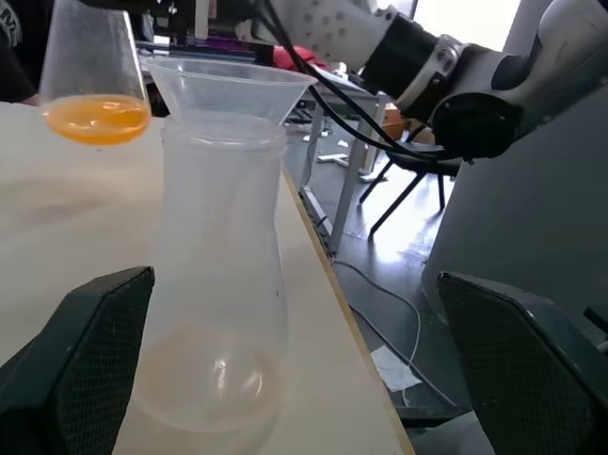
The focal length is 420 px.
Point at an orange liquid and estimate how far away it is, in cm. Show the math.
Position in the image: (94, 117)
Edge pixels: (46, 119), (148, 119)
Apparent size = 148 - 46 = 102 px
True size ≈ 7.2 cm
Depth = focal length * true size / apparent size = 420 * 7.2 / 102 = 29.6 cm
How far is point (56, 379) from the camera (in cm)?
5.8
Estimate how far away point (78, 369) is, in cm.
6.2
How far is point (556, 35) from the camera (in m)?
0.271
